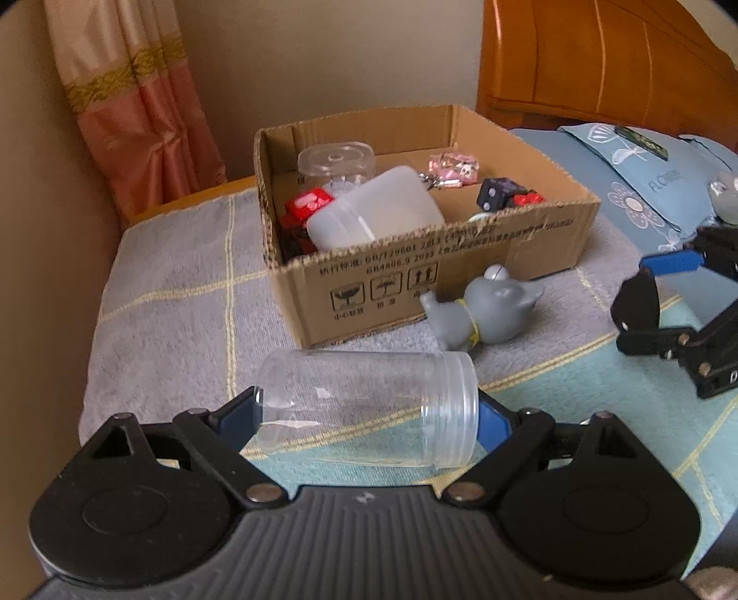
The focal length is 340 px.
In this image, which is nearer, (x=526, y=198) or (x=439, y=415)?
(x=439, y=415)

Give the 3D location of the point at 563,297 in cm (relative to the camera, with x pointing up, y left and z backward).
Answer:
(1.1, -16.8, -25.6)

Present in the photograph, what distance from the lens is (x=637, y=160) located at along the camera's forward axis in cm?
54.7

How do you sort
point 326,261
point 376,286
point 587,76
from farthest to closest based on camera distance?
point 587,76
point 376,286
point 326,261

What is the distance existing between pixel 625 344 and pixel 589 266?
14.5 centimetres

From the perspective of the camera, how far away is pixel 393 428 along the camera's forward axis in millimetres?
119

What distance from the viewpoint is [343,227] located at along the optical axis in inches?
8.10

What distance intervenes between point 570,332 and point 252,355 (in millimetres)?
240

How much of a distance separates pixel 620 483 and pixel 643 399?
0.689 ft

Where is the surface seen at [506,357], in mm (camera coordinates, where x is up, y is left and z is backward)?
(-33, -99, -224)

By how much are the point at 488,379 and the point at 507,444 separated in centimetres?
15.0

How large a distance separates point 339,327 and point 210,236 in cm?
18.9

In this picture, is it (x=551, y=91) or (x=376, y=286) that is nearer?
(x=376, y=286)

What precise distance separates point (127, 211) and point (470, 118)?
64.8cm

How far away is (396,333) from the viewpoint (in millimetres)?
240

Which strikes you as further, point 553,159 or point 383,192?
point 553,159

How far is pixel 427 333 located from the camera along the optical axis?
238mm

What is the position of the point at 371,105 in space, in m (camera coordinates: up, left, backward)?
(0.558, -0.019, -0.825)

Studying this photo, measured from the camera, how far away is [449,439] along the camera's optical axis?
11.8 cm

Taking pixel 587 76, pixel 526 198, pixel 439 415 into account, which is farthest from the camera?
pixel 587 76

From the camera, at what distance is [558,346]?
0.227 meters

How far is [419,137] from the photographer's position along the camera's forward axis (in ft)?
1.293

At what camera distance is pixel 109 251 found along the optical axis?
0.550 metres
